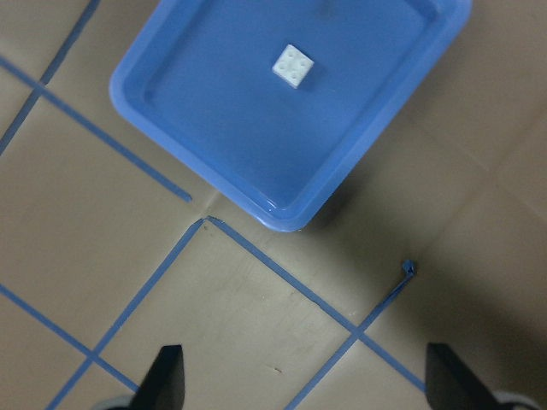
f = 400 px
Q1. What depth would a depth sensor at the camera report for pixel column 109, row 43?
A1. 17.9 inches from the camera.

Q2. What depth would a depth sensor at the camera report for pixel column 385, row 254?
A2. 18.9 inches from the camera.

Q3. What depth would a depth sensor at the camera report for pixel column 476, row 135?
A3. 18.0 inches from the camera.

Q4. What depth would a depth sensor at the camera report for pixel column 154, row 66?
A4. 17.8 inches from the camera.

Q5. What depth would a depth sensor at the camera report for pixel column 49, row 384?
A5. 20.3 inches from the camera.

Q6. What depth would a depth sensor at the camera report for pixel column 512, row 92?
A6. 17.7 inches from the camera.

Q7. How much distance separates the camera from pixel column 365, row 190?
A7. 18.5 inches, roughly.

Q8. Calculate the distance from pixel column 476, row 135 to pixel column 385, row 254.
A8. Around 6.8 inches, point to point.

